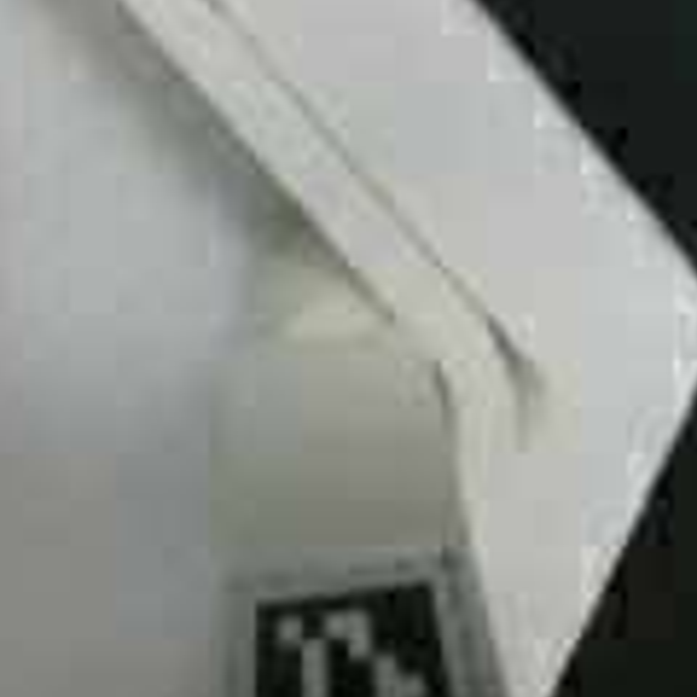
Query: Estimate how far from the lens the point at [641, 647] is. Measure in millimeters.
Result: around 193 mm
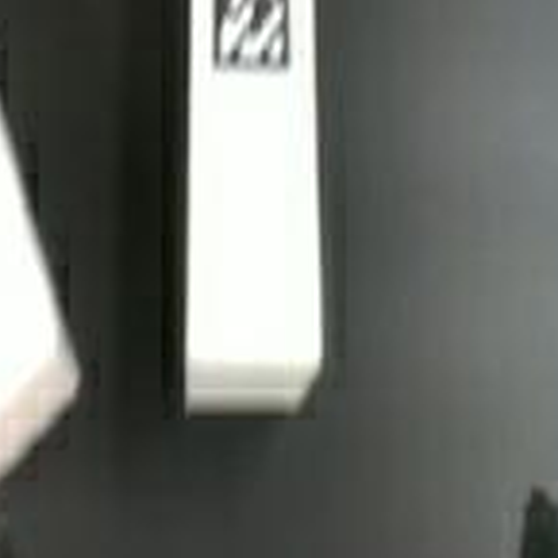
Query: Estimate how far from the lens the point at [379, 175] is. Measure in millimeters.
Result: around 177 mm
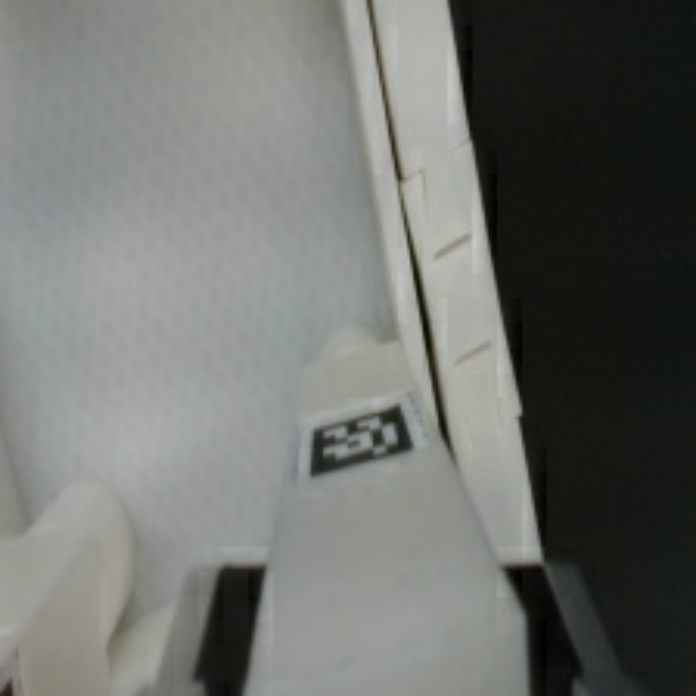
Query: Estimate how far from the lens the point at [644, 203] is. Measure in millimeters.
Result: around 173 mm
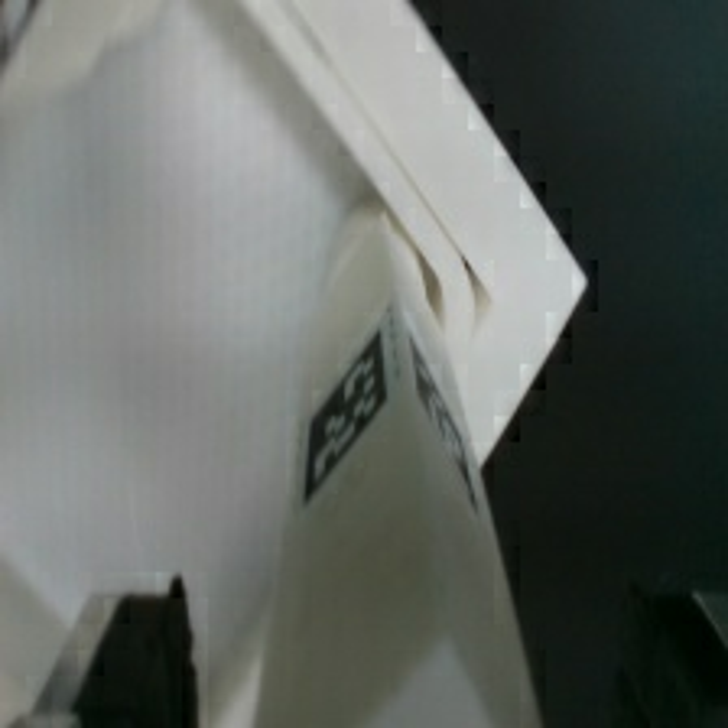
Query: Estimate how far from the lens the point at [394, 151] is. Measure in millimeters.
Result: around 149 mm
